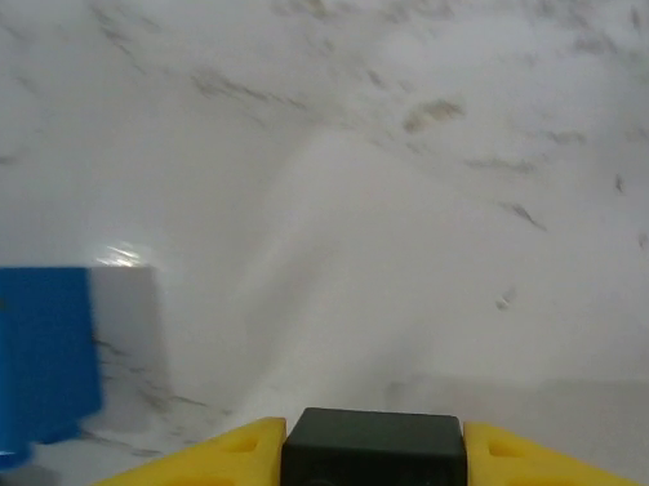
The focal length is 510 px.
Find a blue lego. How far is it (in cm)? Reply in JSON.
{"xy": [27, 355], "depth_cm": 10.9}
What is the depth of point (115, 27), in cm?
13.5
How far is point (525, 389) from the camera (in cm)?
12.3
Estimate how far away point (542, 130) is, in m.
0.124
